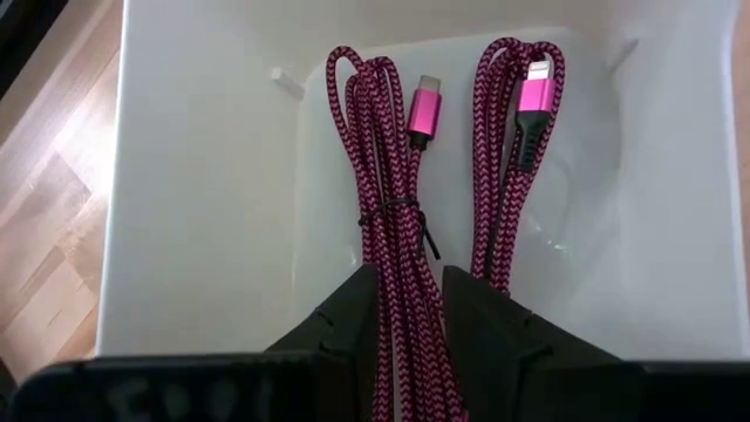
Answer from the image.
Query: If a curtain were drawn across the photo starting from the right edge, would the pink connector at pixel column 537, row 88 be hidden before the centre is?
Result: Yes.
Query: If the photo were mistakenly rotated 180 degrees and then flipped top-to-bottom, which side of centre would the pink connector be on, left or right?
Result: Left.
